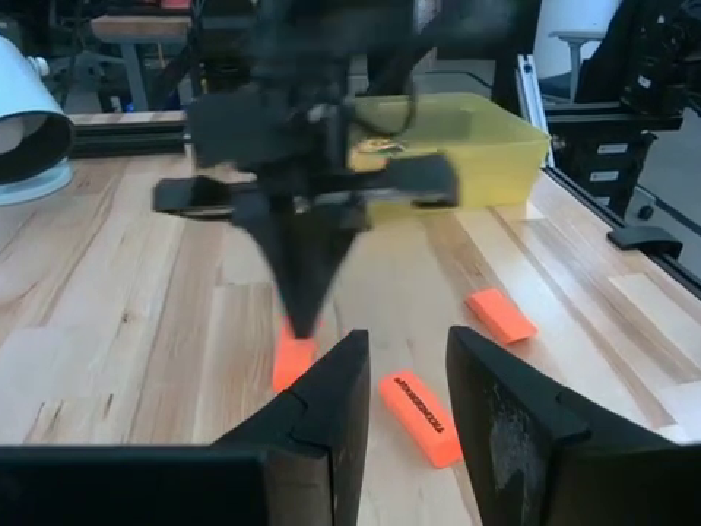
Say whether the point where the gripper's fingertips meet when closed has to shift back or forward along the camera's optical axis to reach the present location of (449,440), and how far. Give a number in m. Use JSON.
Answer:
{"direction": "forward", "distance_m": 0.134}

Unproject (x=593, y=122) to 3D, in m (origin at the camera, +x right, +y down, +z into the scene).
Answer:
(0.345, -0.200, 0.655)

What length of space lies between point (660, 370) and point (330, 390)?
0.981ft

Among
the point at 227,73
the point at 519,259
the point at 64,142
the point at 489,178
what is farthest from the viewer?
the point at 227,73

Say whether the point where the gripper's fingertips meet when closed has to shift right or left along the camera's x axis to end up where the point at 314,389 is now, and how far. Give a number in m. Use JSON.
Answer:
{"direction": "left", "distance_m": 0.020}

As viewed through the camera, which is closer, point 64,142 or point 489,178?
point 489,178

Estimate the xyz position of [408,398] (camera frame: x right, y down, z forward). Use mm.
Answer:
(32, 76, 263)

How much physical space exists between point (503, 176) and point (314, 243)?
26.5cm

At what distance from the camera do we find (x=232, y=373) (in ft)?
0.970

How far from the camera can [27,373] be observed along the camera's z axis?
0.297 metres

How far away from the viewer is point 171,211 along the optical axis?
11.18 inches

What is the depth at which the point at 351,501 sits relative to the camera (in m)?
0.076

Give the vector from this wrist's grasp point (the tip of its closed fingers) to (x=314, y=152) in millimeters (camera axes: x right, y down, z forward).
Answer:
(-33, -79, 143)

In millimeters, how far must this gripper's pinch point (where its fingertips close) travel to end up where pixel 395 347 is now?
208

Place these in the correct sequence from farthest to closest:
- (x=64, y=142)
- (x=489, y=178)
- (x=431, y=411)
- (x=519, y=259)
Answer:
(x=64, y=142) → (x=489, y=178) → (x=519, y=259) → (x=431, y=411)

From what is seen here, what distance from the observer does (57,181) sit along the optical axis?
1.699ft

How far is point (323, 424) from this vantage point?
0.063m

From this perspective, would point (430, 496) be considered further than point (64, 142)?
No

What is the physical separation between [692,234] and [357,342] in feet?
7.759

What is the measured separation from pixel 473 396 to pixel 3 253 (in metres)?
0.461

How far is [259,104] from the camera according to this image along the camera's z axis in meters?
0.211

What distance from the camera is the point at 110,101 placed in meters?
2.229

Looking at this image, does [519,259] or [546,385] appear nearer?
[546,385]

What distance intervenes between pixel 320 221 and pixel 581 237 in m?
0.282

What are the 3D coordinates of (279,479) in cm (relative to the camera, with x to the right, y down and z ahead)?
(-0.5, 1.6, 3.5)

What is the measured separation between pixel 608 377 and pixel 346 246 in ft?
0.597

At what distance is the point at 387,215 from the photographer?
458 millimetres
